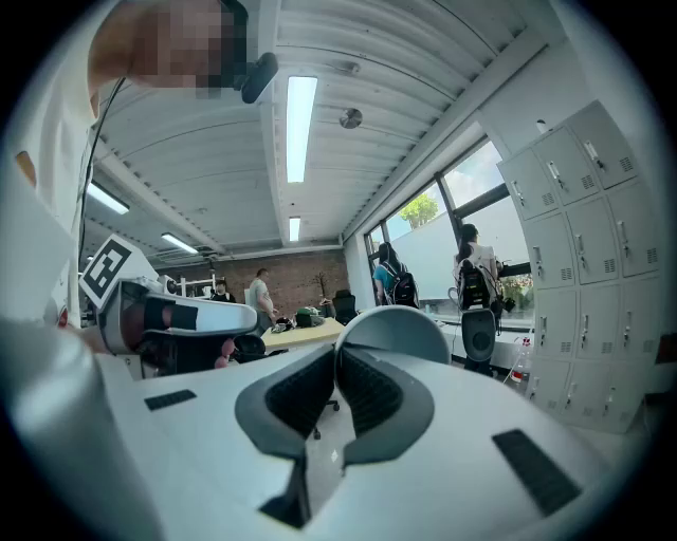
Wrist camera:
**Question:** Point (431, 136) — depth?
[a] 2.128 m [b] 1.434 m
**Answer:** b

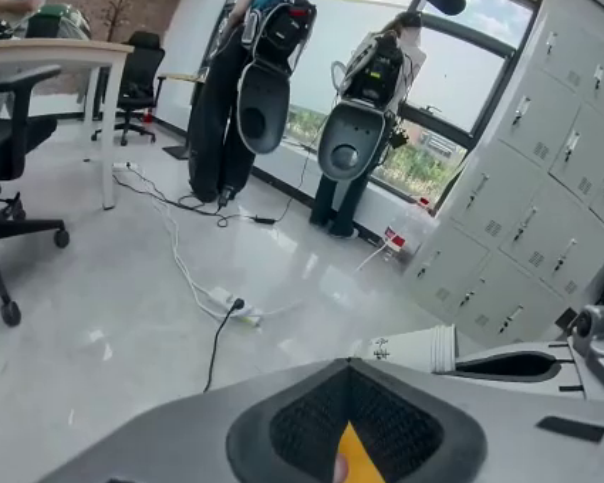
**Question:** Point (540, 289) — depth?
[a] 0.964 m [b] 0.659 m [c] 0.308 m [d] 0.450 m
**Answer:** b

